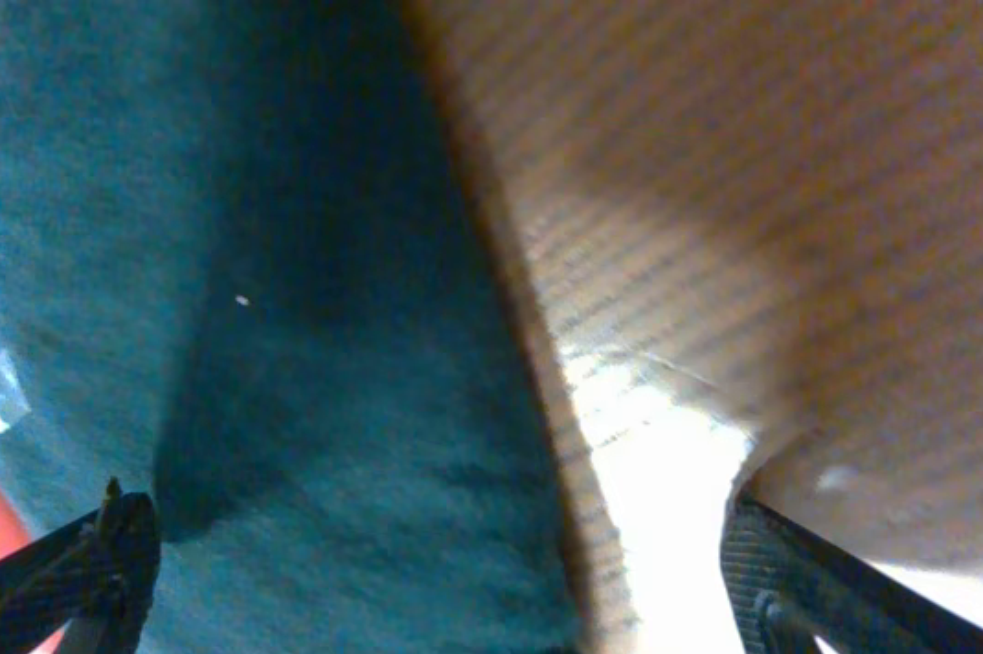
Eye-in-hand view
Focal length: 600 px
Question: The black garment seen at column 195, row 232, relative to the gripper: left side or right side?
1) right
2) left
Answer: 2) left

Question: vertical gripper-frame offset to the black garment?
1) down: 4.1 centimetres
2) up: 4.1 centimetres
Answer: 2) up: 4.1 centimetres

Question: Tell me whether the jaws would still fall short of the black garment once pushed 7.5 centimetres along their axis.
1) No
2) Yes
Answer: 1) No

